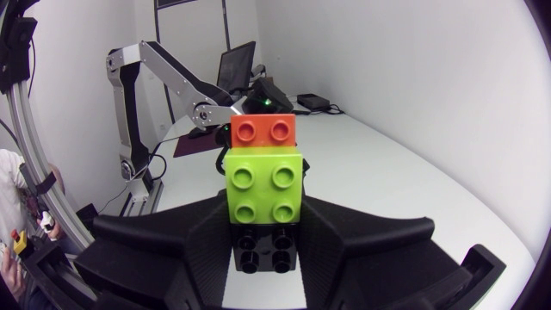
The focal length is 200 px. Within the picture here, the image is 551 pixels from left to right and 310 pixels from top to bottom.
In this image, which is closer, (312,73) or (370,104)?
(370,104)

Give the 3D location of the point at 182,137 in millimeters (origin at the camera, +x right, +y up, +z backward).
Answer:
(-436, 39, -939)

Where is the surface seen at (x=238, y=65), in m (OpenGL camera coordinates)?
(-0.168, 0.459, -1.053)

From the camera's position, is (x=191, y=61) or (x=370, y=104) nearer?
(x=370, y=104)

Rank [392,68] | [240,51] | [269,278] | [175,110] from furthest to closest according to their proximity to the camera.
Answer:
1. [175,110]
2. [240,51]
3. [392,68]
4. [269,278]

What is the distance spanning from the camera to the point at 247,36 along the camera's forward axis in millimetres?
2425

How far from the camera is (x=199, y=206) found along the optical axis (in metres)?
0.071

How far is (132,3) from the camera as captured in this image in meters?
1.672

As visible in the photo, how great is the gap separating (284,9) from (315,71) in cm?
72.6

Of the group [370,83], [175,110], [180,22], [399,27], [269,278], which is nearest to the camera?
[269,278]

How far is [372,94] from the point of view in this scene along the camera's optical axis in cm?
77.8

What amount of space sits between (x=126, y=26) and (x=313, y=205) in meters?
2.852

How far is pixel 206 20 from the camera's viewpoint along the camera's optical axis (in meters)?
2.185

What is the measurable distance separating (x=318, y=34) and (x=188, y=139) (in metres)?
0.985

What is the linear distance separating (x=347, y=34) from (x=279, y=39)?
1078mm

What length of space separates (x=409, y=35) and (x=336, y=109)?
2.110 feet

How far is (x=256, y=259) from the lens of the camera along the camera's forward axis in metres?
0.085

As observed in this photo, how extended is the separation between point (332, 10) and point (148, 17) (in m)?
2.534

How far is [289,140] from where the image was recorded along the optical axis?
95 millimetres

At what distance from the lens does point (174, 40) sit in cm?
220.2

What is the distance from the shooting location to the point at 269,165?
0.081 metres

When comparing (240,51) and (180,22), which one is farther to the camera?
(180,22)

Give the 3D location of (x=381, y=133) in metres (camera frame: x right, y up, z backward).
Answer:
(0.512, 0.054, -0.777)
